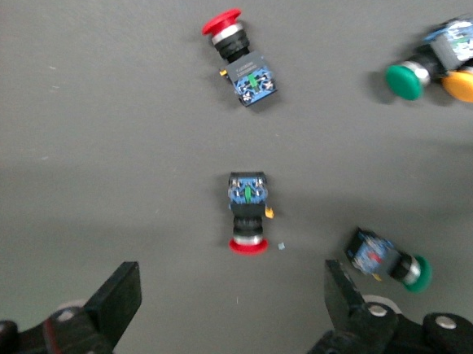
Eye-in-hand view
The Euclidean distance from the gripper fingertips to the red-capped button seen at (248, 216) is 13.7 cm.
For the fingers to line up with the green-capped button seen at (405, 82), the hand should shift 15.0 cm to the right.
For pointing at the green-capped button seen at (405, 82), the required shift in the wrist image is up.
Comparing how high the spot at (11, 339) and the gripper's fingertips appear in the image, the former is lower.
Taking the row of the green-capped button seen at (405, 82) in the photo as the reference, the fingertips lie below it.
